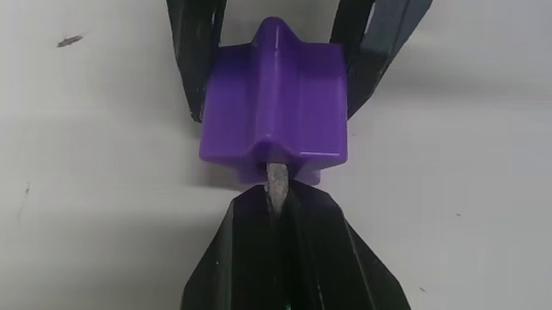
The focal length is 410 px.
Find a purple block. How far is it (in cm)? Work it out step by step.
Pixel: (275, 101)
Edge pixels: (273, 18), (273, 162)
Size in pixels = 162 - 18 = 144 px
Actual size ≈ 3.2 cm
Distance = focal length × actual size / size in pixels = 410 × 3.2 / 144 = 9.1 cm
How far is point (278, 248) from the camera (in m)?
0.071
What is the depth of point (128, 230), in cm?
11.0
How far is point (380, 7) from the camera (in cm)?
8.3
